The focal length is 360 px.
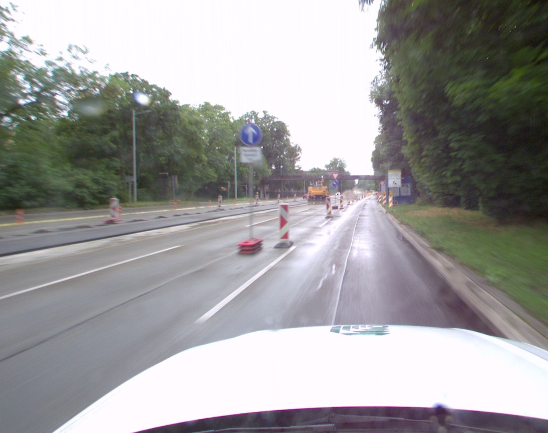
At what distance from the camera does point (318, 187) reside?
161 ft

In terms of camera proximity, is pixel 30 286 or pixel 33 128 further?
pixel 33 128

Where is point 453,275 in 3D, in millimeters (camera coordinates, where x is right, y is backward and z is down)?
(3120, -5730, 1026)

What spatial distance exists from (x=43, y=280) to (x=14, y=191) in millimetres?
24551

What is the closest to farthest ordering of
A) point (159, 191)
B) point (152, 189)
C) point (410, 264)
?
point (410, 264) → point (152, 189) → point (159, 191)

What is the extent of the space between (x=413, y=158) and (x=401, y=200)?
929 inches

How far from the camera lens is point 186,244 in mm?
11943

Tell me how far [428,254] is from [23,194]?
99.0 ft

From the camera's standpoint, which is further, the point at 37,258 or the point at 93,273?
the point at 37,258

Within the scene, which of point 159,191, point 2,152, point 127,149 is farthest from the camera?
point 159,191

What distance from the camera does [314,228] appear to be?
51.6ft

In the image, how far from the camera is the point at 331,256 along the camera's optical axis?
8643mm

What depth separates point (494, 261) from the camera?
19.7ft

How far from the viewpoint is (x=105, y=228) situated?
17947 millimetres

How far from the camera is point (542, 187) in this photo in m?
8.24

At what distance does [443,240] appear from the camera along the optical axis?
8.73 m

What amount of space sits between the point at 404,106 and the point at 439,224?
4379mm

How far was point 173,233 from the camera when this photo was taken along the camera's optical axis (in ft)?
50.5

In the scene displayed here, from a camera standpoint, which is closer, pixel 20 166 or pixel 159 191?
pixel 20 166

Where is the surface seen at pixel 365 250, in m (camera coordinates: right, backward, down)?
(2.49, -9.29, 0.91)

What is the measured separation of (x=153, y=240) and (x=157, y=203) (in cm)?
3317

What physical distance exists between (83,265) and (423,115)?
10.2 m

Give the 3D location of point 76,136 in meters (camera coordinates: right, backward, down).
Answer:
(-18.32, -39.31, -7.82)
